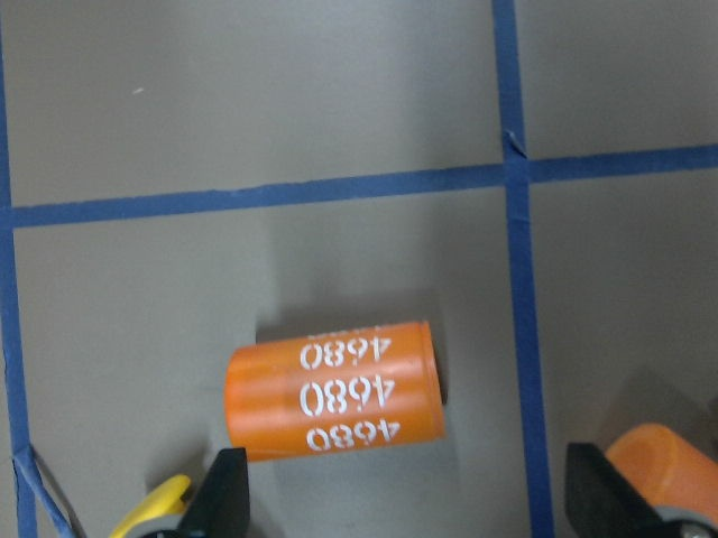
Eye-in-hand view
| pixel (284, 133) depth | 23.3cm |
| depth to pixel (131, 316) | 24.0cm |
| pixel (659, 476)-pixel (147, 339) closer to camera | pixel (659, 476) |
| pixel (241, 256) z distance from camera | 23.6cm |
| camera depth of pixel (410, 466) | 23.1cm |
